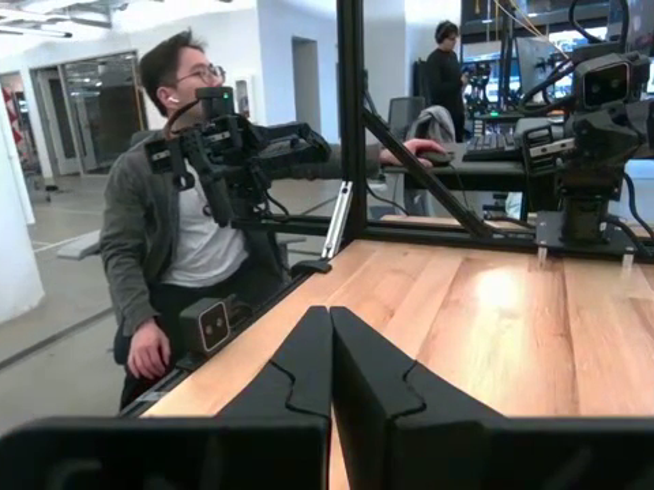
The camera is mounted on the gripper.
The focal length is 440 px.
Operator: For the point at (128, 29) and the point at (390, 136), which is farther from the camera?
Robot: point at (128, 29)
Operator: Tell me the distance from the viewpoint to the point at (372, 380). Give it in cm. Roughly is fine.
Robot: 7
Operator: i need the depth for the point at (97, 368)
Give it in cm. Roughly is fine.
Robot: 196
Operator: How distant is the point at (541, 347) from the point at (421, 251) in cm? Roughly is fine.
Robot: 31
Operator: camera distance: the point at (541, 347) less than the point at (338, 253)? True or false?
Robot: True
Operator: Find the distance between the point at (421, 251) and the camera. Give it in cm. Roughly is fine.
Robot: 76
Operator: If I drew a straight line from the point at (338, 253) to the point at (372, 380), how long would it be in cm? Roughly is fine.
Robot: 70
